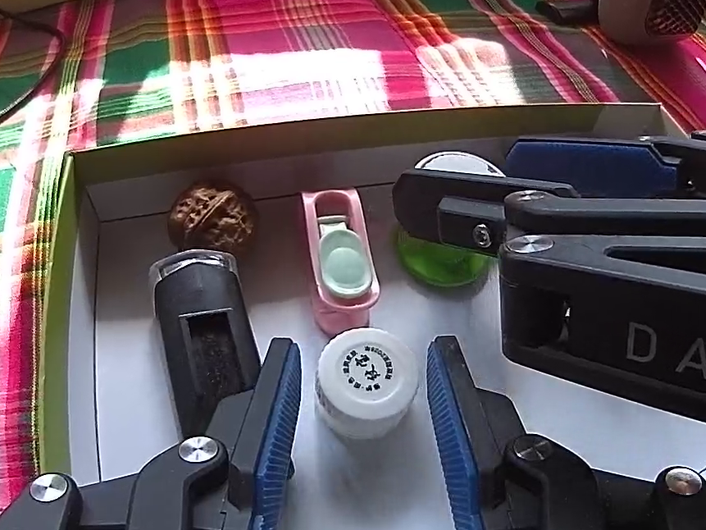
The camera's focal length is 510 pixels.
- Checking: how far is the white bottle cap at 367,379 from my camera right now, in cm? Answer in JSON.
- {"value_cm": 12.5}
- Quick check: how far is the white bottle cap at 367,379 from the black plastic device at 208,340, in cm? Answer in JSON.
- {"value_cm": 4.2}
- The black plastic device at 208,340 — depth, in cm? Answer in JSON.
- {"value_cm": 12.3}
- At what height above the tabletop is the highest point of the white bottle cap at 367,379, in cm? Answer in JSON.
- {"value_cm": 2.1}
